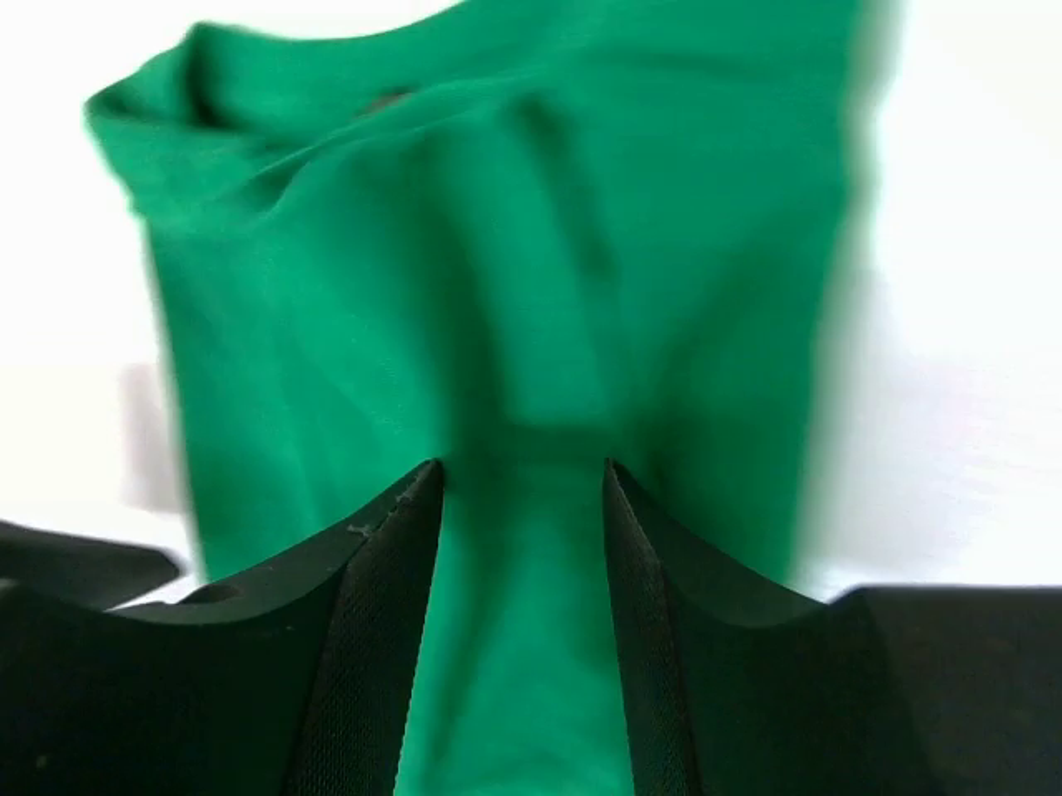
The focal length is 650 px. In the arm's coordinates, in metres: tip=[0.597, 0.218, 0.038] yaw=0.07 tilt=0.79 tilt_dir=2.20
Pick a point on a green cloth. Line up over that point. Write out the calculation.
Green cloth: pixel (528, 269)
Going straight down, the gripper lands at: (541, 463)
Gap right in the image ≈ -0.004 m
Gap up in the image ≈ 0.046 m
Image right, in the arm's axes = (cos(yaw), sin(yaw)) = (cos(0.07), sin(0.07)) = (0.998, 0.070)
Image up, in the arm's axes = (-sin(yaw), cos(yaw)) = (-0.070, 0.998)
Move = gap right × image right + gap up × image up = -0.004 × (0.998, 0.070) + 0.046 × (-0.070, 0.998) = (-0.007, 0.046) m
New position = tip + move = (0.597, 0.218) + (-0.007, 0.046) = (0.590, 0.264) m
Length of the move = √((-0.007)² + 0.046²) = 0.047 m
Already lined up (within 0.02 m)? 0.047 ≥ 0.02, so no
